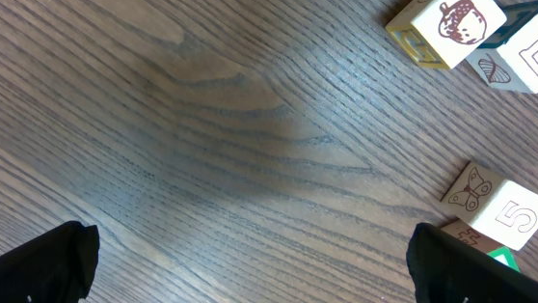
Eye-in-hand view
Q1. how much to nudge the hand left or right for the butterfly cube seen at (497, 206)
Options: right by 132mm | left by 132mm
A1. right by 132mm

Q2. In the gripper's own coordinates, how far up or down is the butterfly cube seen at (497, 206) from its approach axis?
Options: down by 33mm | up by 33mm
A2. down by 33mm

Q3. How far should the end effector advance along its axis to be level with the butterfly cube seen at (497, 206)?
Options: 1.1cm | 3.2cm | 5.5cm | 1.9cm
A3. 5.5cm

